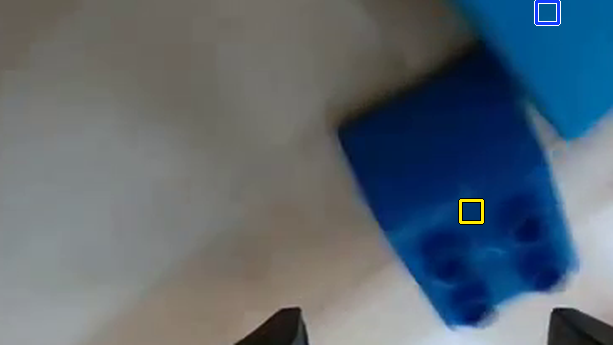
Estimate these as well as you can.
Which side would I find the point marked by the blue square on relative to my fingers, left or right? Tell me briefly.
Should be right.

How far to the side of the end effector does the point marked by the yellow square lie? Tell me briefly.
Around 5 mm to the right.

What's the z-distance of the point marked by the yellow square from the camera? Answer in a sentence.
The camera is 98 mm from the point marked by the yellow square.

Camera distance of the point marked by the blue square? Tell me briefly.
81 mm from the camera.

